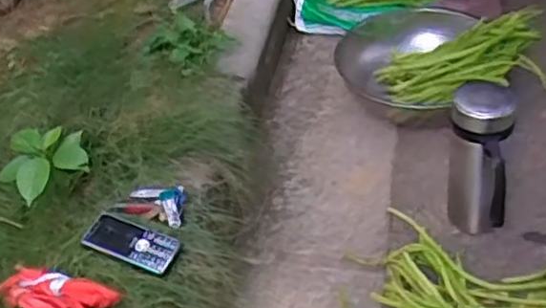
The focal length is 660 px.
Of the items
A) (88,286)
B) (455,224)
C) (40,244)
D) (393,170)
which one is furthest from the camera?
(393,170)

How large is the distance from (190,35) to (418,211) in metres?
0.558

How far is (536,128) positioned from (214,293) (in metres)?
0.645

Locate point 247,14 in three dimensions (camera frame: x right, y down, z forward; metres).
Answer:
(-0.051, -0.280, 1.317)

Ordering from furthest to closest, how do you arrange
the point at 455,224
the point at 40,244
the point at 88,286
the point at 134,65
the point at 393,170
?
the point at 134,65
the point at 393,170
the point at 455,224
the point at 40,244
the point at 88,286

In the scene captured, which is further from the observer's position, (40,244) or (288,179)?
(288,179)

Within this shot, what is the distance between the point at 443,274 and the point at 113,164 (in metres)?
0.501

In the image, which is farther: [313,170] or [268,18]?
[268,18]

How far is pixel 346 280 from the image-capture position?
3.247 feet

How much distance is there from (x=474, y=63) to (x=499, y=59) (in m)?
0.041

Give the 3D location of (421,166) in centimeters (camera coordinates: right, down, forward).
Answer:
(25.1, 2.1, 113.3)

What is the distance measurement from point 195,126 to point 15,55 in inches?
25.72

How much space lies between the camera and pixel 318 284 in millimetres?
988

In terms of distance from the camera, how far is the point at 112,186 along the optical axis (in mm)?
979

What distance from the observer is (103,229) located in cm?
88.9

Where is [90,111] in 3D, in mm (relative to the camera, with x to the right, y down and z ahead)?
(-329, -77, 1182)

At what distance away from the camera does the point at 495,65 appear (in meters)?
1.141

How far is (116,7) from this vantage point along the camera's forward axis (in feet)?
5.211

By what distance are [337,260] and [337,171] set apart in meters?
0.196

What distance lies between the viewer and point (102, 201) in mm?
973

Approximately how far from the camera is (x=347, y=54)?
51.56 inches

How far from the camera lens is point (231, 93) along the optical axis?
114.3cm

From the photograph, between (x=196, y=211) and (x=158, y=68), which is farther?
(x=158, y=68)
